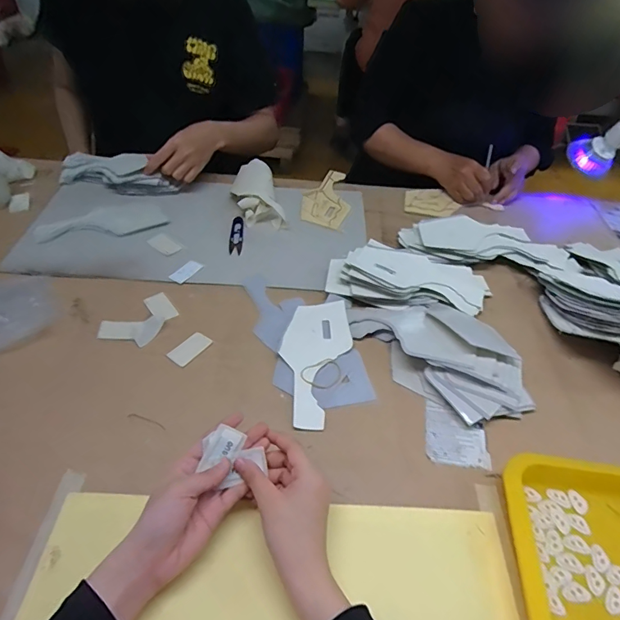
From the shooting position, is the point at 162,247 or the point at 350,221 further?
the point at 350,221

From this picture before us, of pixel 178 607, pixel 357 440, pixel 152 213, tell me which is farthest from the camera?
pixel 152 213

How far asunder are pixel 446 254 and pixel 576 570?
45.5 centimetres

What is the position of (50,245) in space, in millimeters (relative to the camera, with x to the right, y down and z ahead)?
(-399, -99, 685)

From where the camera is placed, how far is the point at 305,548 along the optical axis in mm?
392

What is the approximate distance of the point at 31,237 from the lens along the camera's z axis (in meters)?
0.69

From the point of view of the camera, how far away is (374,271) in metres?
0.66

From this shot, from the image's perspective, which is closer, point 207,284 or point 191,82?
point 207,284

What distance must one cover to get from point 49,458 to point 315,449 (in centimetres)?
29.3

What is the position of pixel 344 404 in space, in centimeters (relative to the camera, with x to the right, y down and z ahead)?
(4.3, 11.6, 53.7)

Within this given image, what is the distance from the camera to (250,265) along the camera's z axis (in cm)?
70.6

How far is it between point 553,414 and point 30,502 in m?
0.59

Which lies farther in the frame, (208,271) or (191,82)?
(191,82)

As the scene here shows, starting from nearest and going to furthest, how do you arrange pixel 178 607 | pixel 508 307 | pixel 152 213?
1. pixel 178 607
2. pixel 508 307
3. pixel 152 213

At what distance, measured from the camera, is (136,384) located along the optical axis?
0.54 metres

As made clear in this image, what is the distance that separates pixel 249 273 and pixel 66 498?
382mm

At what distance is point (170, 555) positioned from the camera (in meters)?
0.37

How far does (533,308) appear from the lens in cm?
66.3

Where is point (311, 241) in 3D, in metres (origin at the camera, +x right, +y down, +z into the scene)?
(0.003, -0.115, 0.750)

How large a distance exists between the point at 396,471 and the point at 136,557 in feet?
0.88

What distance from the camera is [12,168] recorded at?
82.0 centimetres

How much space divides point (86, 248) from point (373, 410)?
501mm

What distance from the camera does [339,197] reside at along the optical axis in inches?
33.13
